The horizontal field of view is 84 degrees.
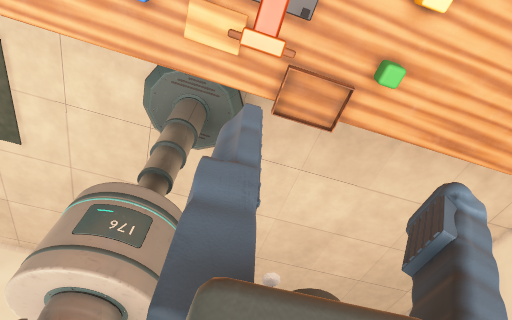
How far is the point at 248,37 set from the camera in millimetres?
355

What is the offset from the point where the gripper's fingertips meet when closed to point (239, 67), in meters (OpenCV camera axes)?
(-0.039, -0.210, 0.539)

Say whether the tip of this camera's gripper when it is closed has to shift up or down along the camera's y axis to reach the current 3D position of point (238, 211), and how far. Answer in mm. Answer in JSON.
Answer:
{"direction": "down", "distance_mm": 28}

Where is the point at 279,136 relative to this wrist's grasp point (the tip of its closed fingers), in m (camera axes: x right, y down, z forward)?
(0.146, -0.132, 1.616)

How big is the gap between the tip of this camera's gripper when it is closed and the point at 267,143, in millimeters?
1653

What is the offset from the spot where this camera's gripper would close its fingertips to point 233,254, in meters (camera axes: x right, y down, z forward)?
(-0.005, 0.035, -0.084)

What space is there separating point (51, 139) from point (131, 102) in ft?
2.13

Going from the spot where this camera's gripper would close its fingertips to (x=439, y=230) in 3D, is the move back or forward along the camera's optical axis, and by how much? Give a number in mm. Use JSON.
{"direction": "back", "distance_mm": 39}

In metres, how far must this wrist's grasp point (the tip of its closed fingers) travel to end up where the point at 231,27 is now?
0.56

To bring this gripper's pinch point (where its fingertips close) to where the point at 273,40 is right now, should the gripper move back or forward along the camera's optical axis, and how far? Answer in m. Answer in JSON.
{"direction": "forward", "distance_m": 0.207}

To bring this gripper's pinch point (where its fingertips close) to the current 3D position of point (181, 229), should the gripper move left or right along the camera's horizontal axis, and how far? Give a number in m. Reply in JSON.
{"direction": "left", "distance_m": 0.017}

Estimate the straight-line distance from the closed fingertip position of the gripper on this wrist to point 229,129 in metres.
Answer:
0.02

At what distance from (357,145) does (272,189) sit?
64.2 cm

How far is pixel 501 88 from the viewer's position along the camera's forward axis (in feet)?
2.28

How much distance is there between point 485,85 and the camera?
0.69 m

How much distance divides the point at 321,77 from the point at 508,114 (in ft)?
1.65

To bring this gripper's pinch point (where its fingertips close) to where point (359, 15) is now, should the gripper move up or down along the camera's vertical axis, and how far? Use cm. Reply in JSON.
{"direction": "up", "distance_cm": 29.8}

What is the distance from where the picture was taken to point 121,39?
66.3 centimetres

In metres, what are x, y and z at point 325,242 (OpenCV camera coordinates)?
(0.566, 0.672, 2.326)

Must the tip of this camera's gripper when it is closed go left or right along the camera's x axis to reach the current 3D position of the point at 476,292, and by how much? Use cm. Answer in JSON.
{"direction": "right", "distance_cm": 6.6}
